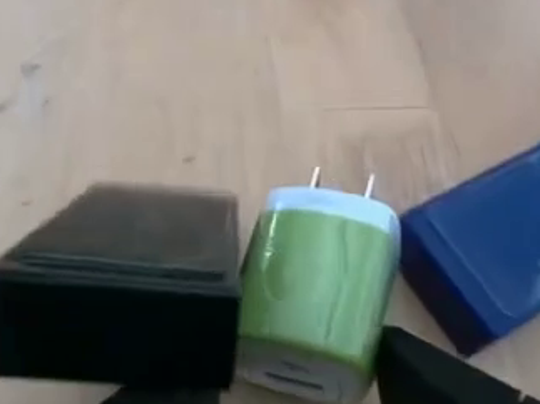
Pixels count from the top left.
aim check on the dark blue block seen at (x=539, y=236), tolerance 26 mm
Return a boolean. False
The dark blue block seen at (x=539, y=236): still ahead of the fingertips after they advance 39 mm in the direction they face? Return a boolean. False
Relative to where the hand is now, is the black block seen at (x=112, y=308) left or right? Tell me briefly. With the gripper as reference, the black block seen at (x=112, y=308) sits to the left.
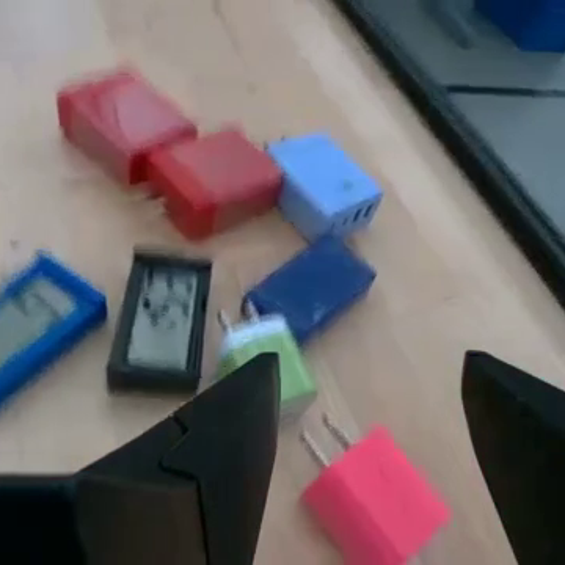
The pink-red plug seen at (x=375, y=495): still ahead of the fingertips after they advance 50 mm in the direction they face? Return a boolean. False
